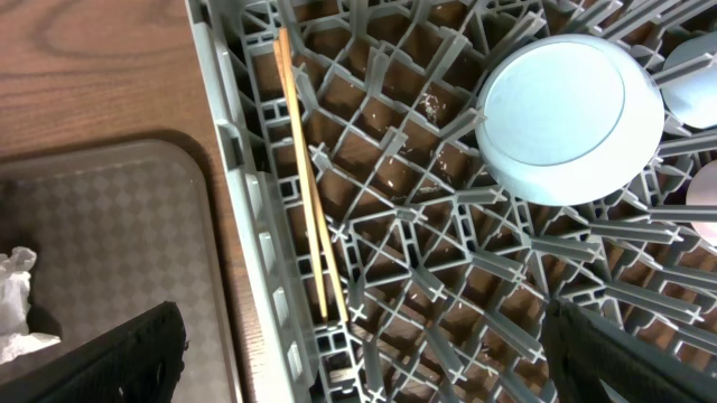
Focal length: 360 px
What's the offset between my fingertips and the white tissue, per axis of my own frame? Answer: 27.9 cm to the left, then 16.2 cm down, then 15.0 cm forward
